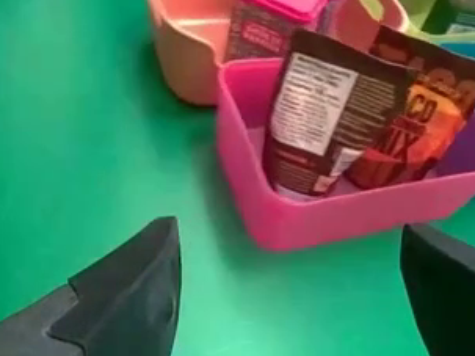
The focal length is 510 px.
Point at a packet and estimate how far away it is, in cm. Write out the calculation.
Position in the image: (340, 87)
Edges: (273, 105), (374, 140)
Span in pixels = √((374 − 273)² + (140 − 105)²) = 107 px
True span ≈ 6.8 cm
Depth = focal length × true span / span in pixels = 510 × 6.8 / 107 = 32.4 cm
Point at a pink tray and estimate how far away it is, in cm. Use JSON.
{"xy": [289, 226], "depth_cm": 30.5}
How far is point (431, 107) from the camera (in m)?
0.339
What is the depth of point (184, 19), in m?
0.478
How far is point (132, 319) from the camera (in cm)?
7.4
